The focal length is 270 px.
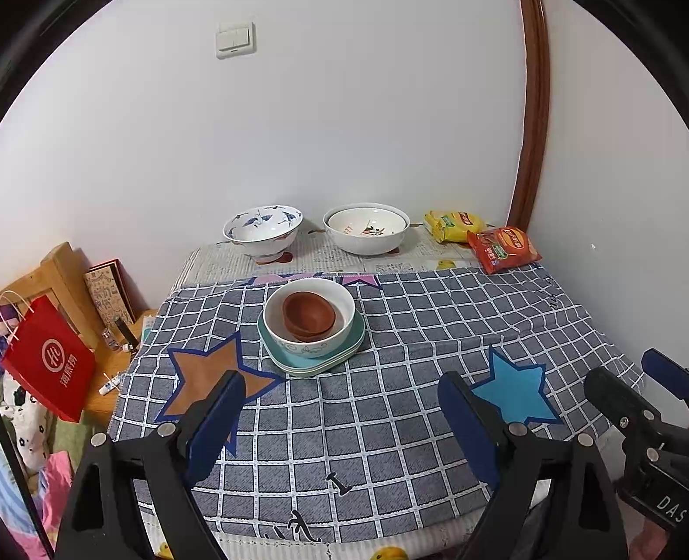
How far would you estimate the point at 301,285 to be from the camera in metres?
0.39

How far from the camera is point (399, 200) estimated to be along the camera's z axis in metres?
0.70

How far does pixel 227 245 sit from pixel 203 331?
0.32 m

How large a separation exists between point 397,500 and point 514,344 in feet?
1.02

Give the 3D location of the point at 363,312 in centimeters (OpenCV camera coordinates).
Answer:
(3.2, 5.3, 44.4)

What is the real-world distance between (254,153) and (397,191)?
0.38m

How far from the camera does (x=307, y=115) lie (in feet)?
1.76

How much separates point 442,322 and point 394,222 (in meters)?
0.30

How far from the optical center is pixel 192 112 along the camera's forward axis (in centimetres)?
46.7

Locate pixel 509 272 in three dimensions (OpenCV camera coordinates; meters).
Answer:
(0.388, -0.024, 0.546)

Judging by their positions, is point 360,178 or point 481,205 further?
point 481,205

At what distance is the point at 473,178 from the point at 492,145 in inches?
4.95

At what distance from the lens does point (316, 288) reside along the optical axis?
0.39 metres

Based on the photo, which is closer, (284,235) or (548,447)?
(548,447)

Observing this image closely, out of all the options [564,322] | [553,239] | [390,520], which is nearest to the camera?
[390,520]

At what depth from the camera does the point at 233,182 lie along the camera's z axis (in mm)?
593

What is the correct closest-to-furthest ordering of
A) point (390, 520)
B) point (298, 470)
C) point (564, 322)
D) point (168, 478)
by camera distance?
point (168, 478)
point (390, 520)
point (298, 470)
point (564, 322)

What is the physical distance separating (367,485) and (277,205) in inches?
23.90

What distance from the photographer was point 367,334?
0.40 meters

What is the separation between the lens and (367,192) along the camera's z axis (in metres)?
0.67

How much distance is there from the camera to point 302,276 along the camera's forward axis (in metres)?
0.50

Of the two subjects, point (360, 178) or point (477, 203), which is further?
point (477, 203)

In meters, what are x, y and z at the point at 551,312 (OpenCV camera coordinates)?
(0.408, 0.055, 0.411)
